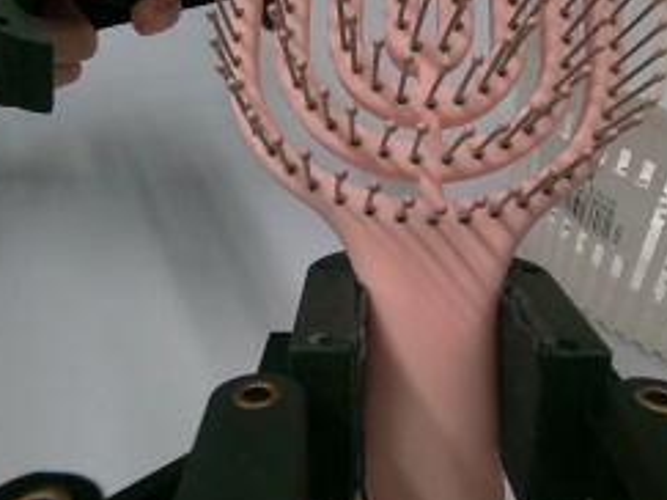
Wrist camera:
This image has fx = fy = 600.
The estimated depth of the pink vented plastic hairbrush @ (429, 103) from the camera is eight centimetres.
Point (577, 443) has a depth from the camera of seven centimetres.
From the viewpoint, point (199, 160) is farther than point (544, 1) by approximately twenty-six centimetres.
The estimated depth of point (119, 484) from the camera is twenty-one centimetres.
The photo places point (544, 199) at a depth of eight centimetres.
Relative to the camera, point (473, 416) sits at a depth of eight centimetres.
